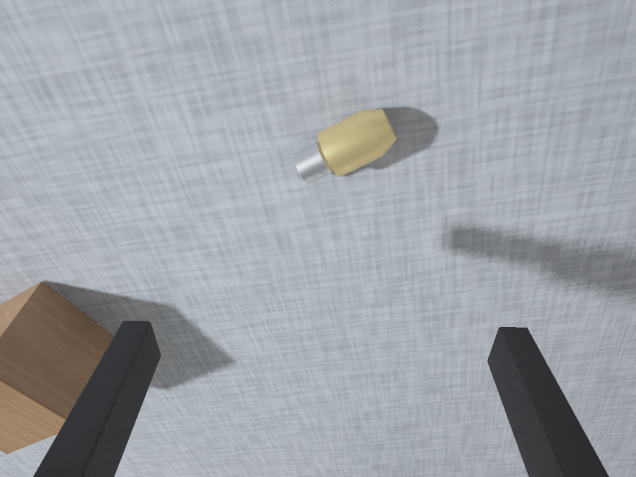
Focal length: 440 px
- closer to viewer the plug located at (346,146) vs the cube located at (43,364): plug
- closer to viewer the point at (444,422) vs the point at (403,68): point at (403,68)
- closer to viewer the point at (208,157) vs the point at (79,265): point at (208,157)
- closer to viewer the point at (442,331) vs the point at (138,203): point at (138,203)
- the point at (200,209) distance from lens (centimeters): 19.2
